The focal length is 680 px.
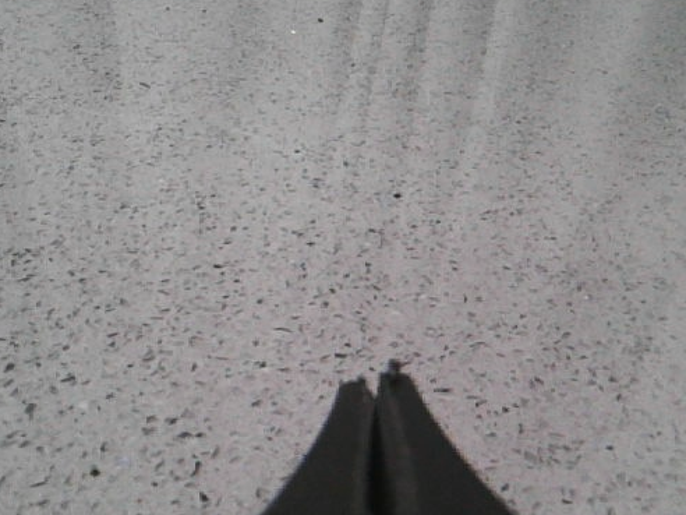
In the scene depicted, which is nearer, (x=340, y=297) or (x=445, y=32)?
(x=340, y=297)

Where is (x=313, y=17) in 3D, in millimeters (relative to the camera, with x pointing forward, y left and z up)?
(386, 17, 136)

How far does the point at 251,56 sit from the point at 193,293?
0.173 metres

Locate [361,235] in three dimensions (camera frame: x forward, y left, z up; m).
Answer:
(0.228, -0.006, 0.007)

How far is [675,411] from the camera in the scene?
0.178 m

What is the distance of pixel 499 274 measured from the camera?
217mm

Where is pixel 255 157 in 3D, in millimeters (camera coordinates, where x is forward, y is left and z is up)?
(261, 33, 38)

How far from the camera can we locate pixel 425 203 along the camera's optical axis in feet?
0.806

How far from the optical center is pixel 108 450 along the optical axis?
0.157 meters

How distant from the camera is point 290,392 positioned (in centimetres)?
17.3

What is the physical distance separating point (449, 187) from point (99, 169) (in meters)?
0.126

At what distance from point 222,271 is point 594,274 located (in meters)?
0.119

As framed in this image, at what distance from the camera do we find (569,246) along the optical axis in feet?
0.760

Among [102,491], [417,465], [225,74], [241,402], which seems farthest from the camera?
[225,74]

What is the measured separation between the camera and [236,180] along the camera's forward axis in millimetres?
247

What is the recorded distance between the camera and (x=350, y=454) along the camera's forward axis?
8.8cm

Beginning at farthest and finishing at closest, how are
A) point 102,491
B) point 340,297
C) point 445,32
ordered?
point 445,32, point 340,297, point 102,491

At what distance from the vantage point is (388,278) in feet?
0.693

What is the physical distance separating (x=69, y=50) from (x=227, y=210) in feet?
0.479

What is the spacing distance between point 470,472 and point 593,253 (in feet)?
0.541

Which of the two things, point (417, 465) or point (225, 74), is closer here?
point (417, 465)

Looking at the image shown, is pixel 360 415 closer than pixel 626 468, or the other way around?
pixel 360 415

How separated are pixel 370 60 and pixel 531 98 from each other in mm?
83
